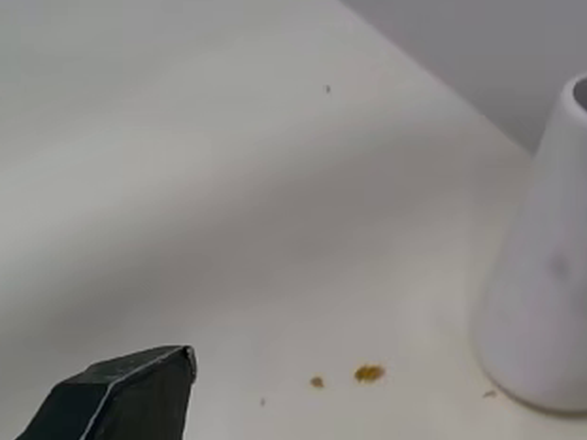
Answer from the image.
Looking at this photo, what's the depth of the spot at pixel 342,388? Give it in mm.
=> 344
Looking at this photo, what's the depth of the spot at pixel 76,348? Give it in mm.
=> 364
Looking at this photo, what's the depth of the spot at pixel 110,391? Give it in mm.
=> 76
Looking at this photo, what's the depth of the spot at pixel 87,374? Give it in mm.
=> 83
